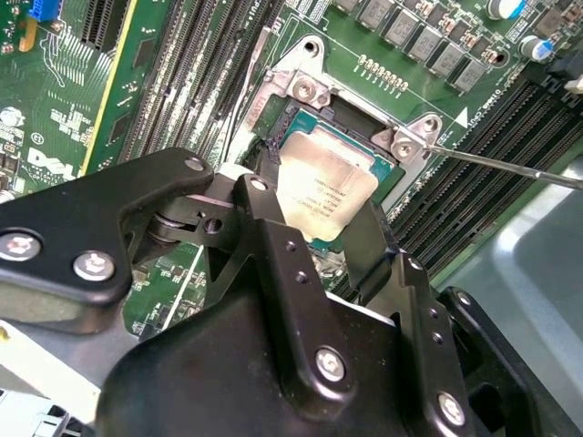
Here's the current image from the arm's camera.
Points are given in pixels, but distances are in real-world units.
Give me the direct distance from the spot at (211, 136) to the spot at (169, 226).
approx. 2.1 inches

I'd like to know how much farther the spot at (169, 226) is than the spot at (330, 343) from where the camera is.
approx. 1.5 inches

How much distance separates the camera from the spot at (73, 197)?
approx. 3.0 inches

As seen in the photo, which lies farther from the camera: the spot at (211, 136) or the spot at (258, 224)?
the spot at (211, 136)

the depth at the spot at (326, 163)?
approx. 5.6 inches

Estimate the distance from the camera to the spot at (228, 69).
approx. 5.3 inches

